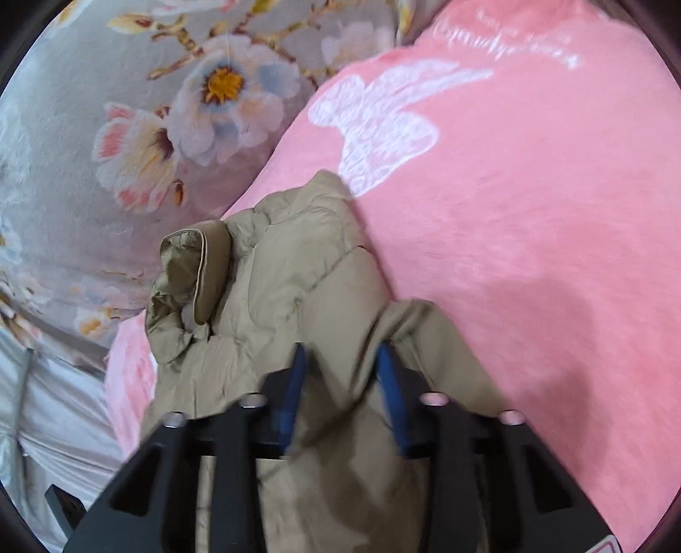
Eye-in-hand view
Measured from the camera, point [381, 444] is 0.099m away.
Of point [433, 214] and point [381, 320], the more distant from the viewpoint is point [433, 214].
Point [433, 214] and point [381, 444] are 0.137m apart.
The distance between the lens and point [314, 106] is 0.358m.
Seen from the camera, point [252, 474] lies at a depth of 0.050m.
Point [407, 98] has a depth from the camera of 0.229m.
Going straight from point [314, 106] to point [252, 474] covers 0.458m.
